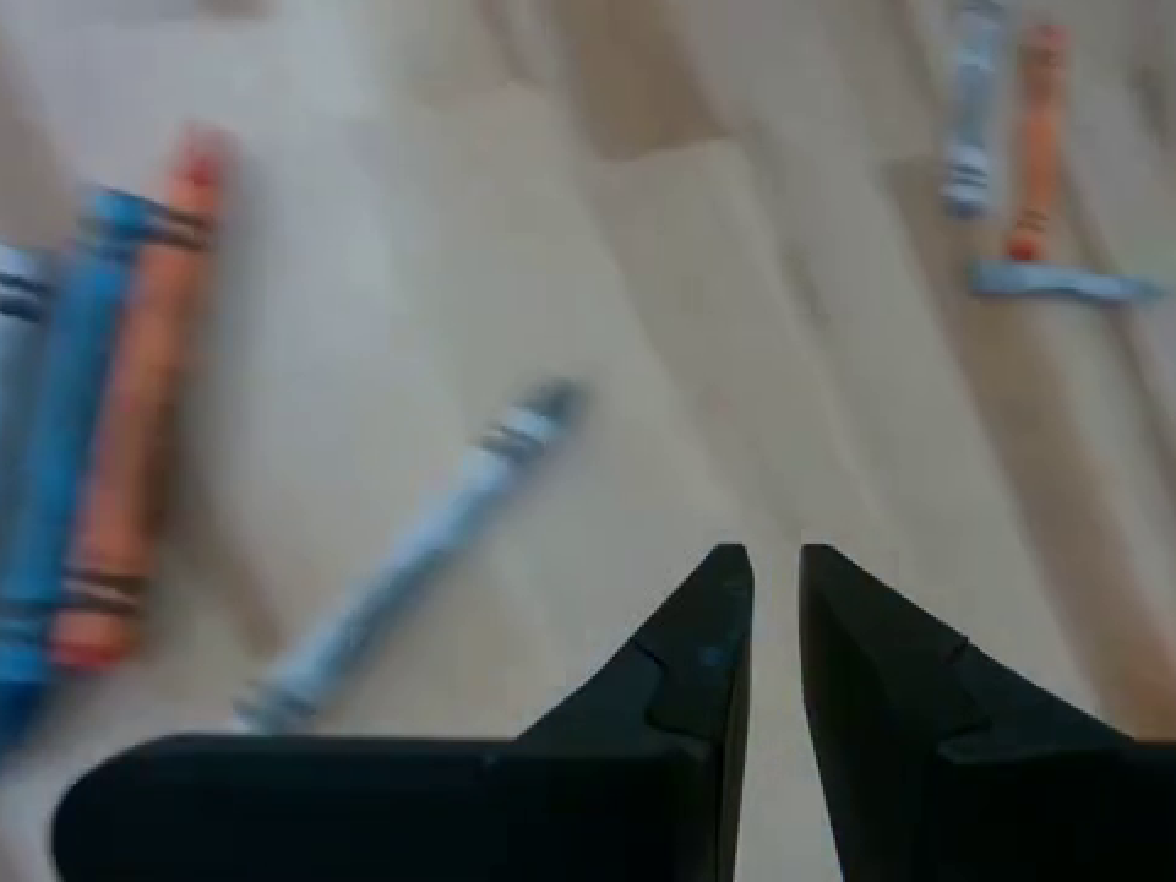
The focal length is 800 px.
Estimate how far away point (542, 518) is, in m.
0.16
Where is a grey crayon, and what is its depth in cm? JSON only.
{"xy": [1000, 278], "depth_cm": 23.2}
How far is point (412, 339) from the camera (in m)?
0.16
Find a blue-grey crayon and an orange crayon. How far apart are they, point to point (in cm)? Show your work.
Blue-grey crayon: at (13, 670), depth ≈ 11.6 cm
Orange crayon: at (123, 493), depth ≈ 12.5 cm
Difference across the image ≈ 2.7 cm
Depth difference = 12.5 - 11.6 = 0.9 cm
Distance = √(difference across the image² + depth difference²) = √(2.7² + 0.9²) = 2.8 cm
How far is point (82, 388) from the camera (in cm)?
12.4
